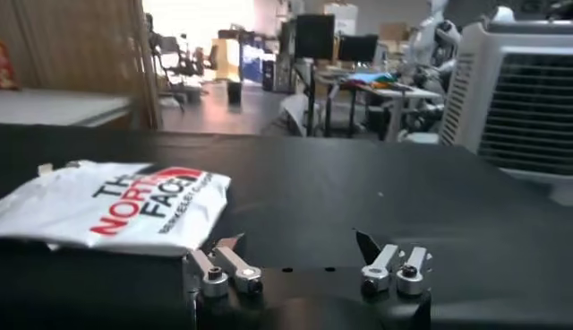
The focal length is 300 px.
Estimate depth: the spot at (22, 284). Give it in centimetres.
Maybe 29.6 cm.

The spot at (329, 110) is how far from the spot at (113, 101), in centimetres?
Looks like 162.4 cm.

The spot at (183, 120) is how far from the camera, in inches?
159.9 in, roughly.

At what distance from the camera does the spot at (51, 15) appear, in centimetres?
Looks like 134.7 cm.

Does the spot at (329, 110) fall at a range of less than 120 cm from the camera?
no

